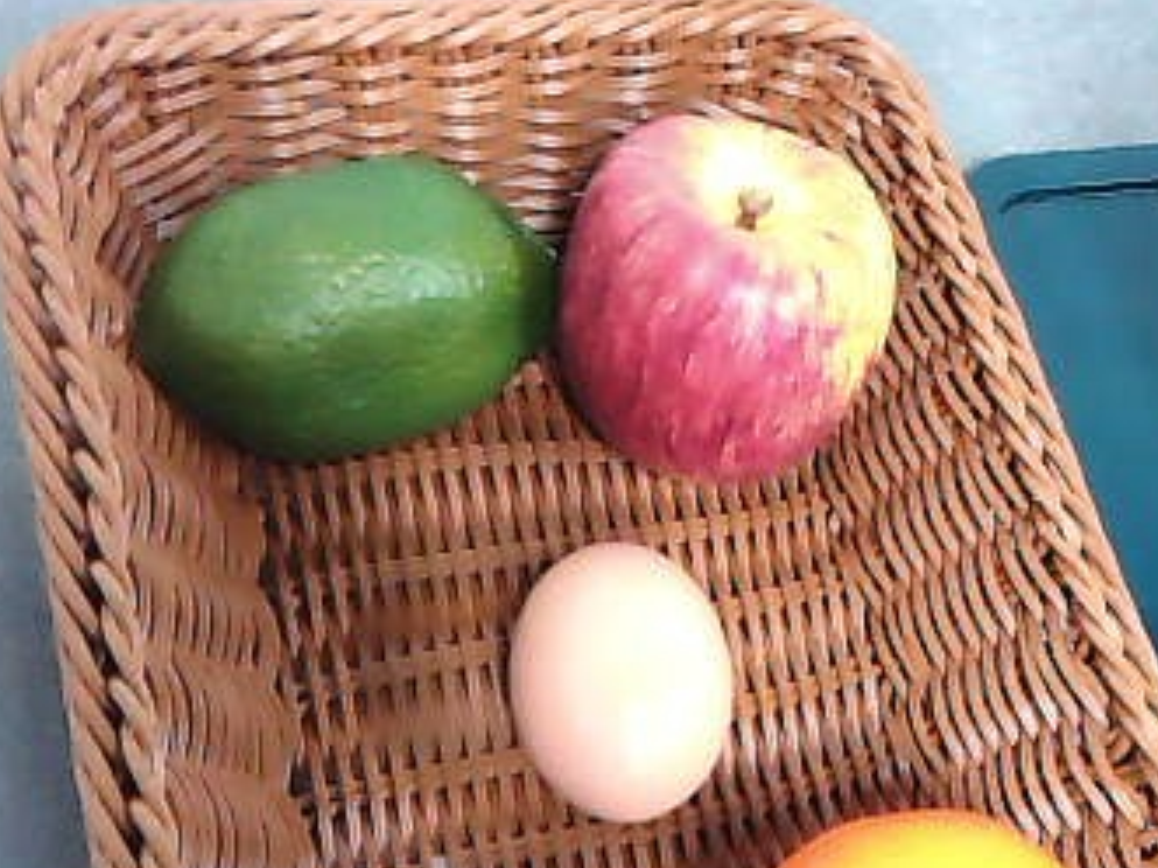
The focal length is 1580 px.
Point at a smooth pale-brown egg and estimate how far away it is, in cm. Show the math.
Position in the image: (617, 680)
Edges: (620, 544), (620, 824)
Size in the image = 824 - 544 = 280 px
Real size: about 5.7 cm
Distance from the camera = focal length * real size / size in the image = 1580 * 5.7 / 280 = 32.2 cm
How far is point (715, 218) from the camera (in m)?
0.32
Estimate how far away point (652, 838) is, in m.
0.33
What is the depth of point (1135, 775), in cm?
32.0
